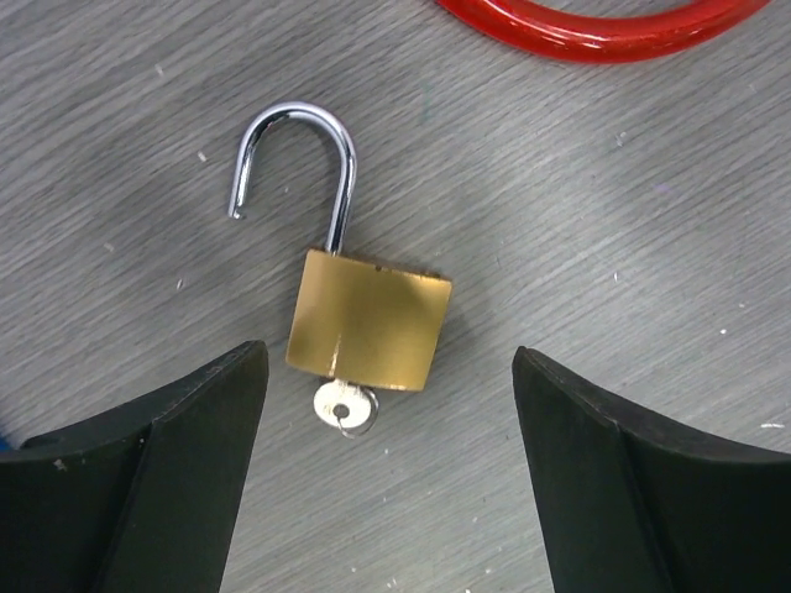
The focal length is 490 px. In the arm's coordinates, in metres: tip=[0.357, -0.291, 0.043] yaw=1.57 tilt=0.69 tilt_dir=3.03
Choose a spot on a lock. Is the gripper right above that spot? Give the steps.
Lock: pixel (368, 315)
Going straight down, the gripper lands at: (386, 346)
Error right in the picture: about -0.006 m
Error up in the picture: about 0.010 m
Picture right, in the arm's axes = (cos(yaw), sin(yaw)) = (cos(1.57), sin(1.57)) = (0.001, 1.000)
Picture up, in the arm's axes = (-sin(yaw), cos(yaw)) = (-1.000, 0.001)
Move = error right * picture right + error up * picture up = -0.006 * (0.001, 1.000) + 0.010 * (-1.000, 0.001) = (-0.010, -0.006) m
Goal = tip + move = (0.357, -0.291) + (-0.010, -0.006) = (0.347, -0.297) m
Length of the move = sqrt((-0.010)^2 + (-0.006)^2) = 0.012 m
Lined up (within 0.02 m)? 0.012 < 0.02, so yes
